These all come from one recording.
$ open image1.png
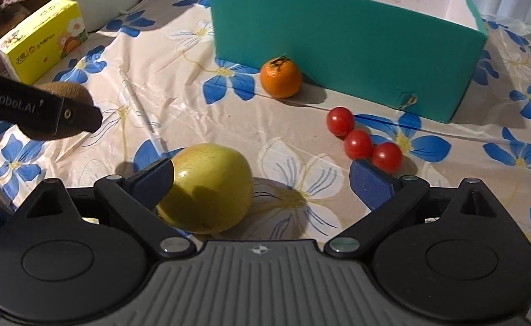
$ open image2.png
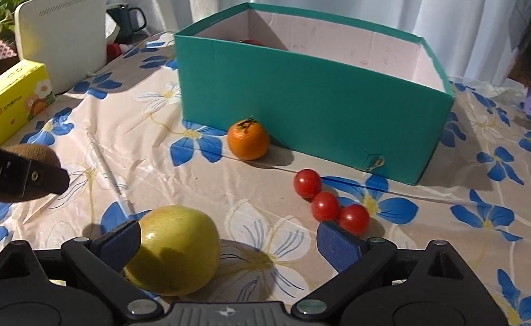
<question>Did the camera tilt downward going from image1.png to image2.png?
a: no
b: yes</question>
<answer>a</answer>
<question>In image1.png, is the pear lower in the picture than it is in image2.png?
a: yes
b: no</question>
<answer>b</answer>
